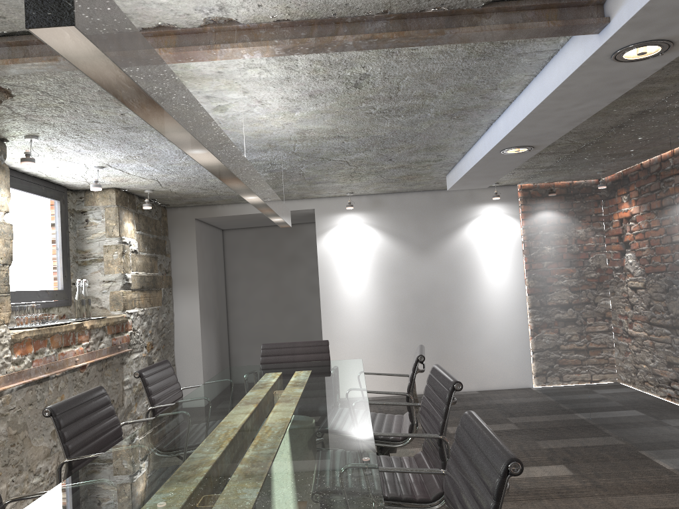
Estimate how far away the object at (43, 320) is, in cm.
388.0
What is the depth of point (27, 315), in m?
3.612
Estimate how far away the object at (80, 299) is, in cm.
429.2
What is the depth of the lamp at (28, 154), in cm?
326.9
